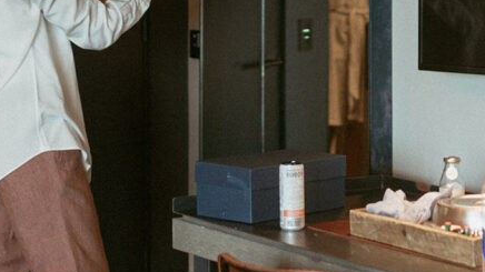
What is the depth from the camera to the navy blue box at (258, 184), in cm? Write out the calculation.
Edges: (195, 197), (345, 178)
True size across the view ≈ 37.4 cm
Size in pixels = √((345 − 195)² + (197 − 178)²) = 151 px
Focal length ≈ 1270 px
Depth = focal length × true size ÷ size in pixels = 1270 × 37.4 ÷ 151 = 314.6 cm
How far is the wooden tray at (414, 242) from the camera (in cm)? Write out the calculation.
Edges: (349, 219), (481, 255)
True size across the view ≈ 30.2 cm
Size in pixels = √((481 − 349)² + (255 − 219)²) = 137 px
Depth = focal length × true size ÷ size in pixels = 1270 × 30.2 ÷ 137 = 280.0 cm
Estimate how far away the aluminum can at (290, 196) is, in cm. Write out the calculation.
Edges: (291, 161), (292, 232)
True size across the view ≈ 16.9 cm
Size in pixels = √((292 − 291)² + (232 − 161)²) = 71 px
Depth = focal length × true size ÷ size in pixels = 1270 × 16.9 ÷ 71 = 302.3 cm
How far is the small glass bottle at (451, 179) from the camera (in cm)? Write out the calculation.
Edges: (447, 155), (452, 197)
True size across the view ≈ 9.9 cm
Size in pixels = √((452 − 447)² + (197 − 155)²) = 42 px
Depth = focal length × true size ÷ size in pixels = 1270 × 9.9 ÷ 42 = 299.4 cm
